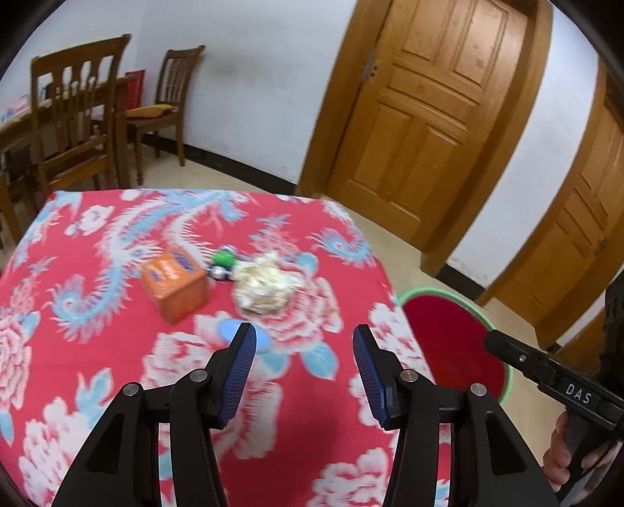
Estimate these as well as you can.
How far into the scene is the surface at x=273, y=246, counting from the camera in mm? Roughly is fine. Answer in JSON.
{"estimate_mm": 303}
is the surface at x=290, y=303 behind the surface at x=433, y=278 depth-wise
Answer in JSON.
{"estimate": false}
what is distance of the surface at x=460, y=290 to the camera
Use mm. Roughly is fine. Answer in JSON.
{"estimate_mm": 1282}
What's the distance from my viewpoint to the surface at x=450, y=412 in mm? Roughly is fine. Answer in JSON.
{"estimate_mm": 61}
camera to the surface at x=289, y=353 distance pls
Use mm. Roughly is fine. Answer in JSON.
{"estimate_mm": 207}
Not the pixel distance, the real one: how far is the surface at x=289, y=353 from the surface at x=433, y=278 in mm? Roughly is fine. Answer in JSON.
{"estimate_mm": 1355}
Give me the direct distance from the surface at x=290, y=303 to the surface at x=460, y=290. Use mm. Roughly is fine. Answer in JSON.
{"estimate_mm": 1427}
